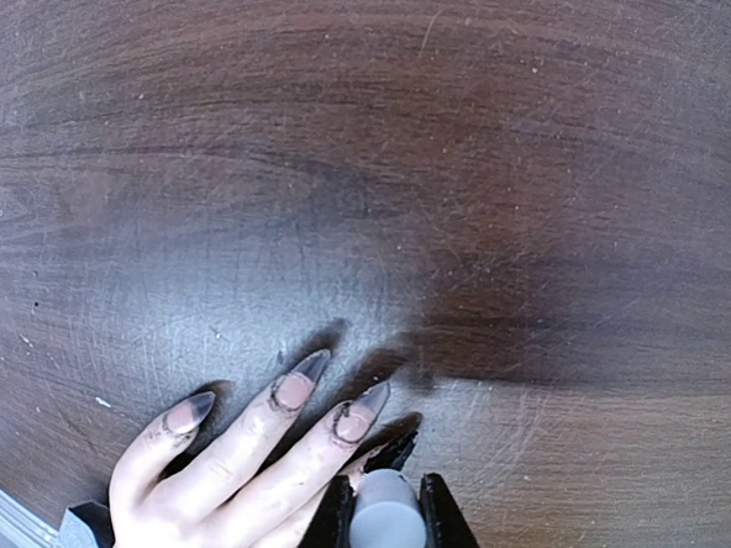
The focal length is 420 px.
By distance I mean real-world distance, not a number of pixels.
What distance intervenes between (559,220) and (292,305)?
0.260 ft

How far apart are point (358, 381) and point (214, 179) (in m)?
0.075

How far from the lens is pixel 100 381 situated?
0.159 m

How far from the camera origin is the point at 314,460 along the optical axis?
0.112 metres

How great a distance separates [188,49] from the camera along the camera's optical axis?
0.354 ft

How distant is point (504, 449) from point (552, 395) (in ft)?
0.081

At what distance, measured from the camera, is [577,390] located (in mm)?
111

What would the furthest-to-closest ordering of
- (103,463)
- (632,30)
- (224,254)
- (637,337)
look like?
(103,463) > (224,254) > (637,337) > (632,30)

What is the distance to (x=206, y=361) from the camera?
0.453 ft

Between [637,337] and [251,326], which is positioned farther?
[251,326]

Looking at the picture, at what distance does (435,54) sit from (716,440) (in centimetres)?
15.8

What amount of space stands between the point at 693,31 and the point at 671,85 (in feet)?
0.063

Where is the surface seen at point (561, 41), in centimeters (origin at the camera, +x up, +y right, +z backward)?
(5.9, 4.9, -8.6)

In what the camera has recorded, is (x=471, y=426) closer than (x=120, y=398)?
Yes

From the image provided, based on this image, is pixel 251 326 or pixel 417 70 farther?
pixel 251 326

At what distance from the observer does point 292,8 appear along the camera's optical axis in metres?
0.099

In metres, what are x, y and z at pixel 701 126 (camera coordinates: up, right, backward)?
(0.040, 0.090, -0.082)

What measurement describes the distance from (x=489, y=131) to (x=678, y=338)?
8.3 centimetres

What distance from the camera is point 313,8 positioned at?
0.097 meters

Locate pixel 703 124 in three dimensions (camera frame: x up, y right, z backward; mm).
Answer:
(40, 91, -82)

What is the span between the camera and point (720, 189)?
0.085 meters

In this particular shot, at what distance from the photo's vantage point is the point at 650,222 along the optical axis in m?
0.093

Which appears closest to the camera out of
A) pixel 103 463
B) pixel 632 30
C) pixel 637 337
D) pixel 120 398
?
pixel 632 30
